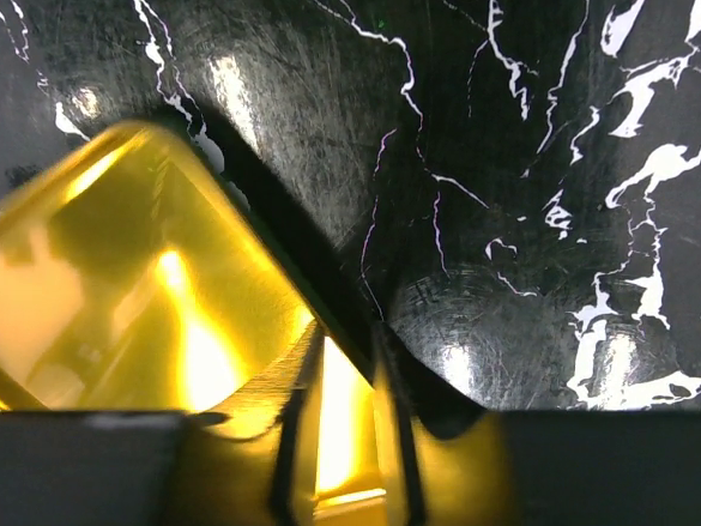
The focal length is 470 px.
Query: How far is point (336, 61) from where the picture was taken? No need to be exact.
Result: 11 cm
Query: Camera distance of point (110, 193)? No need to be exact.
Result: 14 cm
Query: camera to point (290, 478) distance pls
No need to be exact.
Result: 8 cm
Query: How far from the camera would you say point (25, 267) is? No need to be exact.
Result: 15 cm
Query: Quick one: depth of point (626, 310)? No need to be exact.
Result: 13 cm
